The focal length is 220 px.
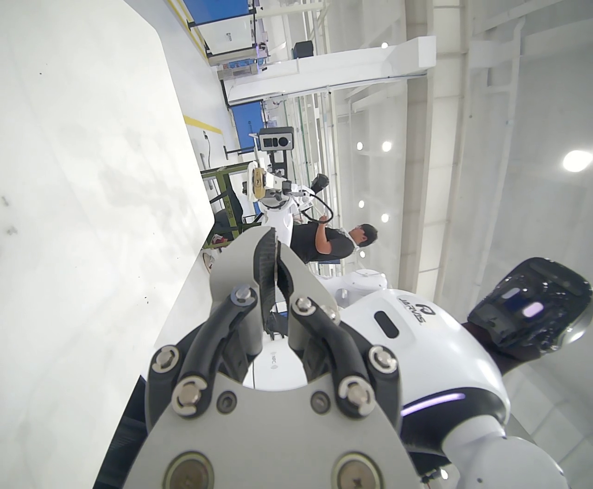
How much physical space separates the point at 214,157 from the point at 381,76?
119.04 inches

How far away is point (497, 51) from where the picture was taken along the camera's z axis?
201.6 cm

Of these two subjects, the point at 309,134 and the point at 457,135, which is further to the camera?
the point at 309,134

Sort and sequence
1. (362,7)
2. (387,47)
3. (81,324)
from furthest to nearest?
(362,7) > (387,47) > (81,324)

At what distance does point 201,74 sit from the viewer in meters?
3.618

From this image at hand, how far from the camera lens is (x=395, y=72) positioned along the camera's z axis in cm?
315.8

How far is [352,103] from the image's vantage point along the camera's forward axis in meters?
4.801

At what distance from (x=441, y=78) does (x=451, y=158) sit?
3.430ft

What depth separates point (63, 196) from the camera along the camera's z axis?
23.4cm

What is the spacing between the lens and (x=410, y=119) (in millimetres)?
3510

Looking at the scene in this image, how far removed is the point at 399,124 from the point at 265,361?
4.594 meters

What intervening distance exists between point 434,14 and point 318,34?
2972 millimetres

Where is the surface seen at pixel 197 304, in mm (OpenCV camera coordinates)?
(-782, 544, 2068)

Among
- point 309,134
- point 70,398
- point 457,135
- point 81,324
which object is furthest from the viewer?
point 309,134

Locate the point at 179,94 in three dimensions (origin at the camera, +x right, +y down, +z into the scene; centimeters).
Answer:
(-119.1, -179.8, 251.9)

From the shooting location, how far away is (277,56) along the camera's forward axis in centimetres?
479.3

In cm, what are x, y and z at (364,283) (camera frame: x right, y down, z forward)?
(24.0, 10.3, 63.0)

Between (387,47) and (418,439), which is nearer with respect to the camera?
(418,439)

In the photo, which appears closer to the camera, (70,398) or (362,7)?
(70,398)

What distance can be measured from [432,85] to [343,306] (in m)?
3.583

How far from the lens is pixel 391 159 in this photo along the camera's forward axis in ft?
13.660

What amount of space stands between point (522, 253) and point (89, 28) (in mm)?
3616

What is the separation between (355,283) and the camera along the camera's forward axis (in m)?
0.644
